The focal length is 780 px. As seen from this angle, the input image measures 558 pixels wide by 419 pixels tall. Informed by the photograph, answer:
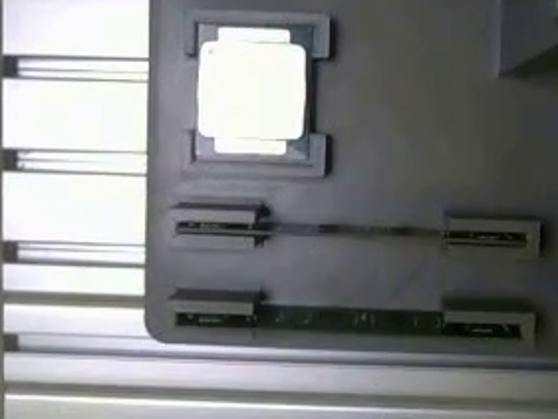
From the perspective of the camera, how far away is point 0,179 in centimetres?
35.1

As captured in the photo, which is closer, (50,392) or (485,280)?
(485,280)

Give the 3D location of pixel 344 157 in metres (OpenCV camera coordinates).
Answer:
(0.027, -0.021, 0.321)

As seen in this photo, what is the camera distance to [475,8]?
0.31 metres

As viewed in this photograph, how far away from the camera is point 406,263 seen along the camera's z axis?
1.053ft

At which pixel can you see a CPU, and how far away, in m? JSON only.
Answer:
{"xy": [257, 92], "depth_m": 0.310}

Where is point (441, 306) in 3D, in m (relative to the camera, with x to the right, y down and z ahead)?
(0.068, 0.040, 0.320)

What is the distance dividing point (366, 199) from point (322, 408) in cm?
9.4

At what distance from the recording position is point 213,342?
33.7 centimetres

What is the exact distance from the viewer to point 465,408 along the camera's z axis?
33.3 cm

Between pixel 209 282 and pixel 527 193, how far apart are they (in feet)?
0.45

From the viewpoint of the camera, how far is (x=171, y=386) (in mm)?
349

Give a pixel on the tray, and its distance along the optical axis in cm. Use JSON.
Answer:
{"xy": [396, 132], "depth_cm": 31.8}

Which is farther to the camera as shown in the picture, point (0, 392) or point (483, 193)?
point (0, 392)

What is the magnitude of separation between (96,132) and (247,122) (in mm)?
72

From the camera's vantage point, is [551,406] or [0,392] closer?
[551,406]

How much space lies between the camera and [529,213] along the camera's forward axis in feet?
1.03

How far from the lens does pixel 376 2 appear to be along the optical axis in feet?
1.03

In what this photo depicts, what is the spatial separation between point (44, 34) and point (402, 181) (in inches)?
6.45
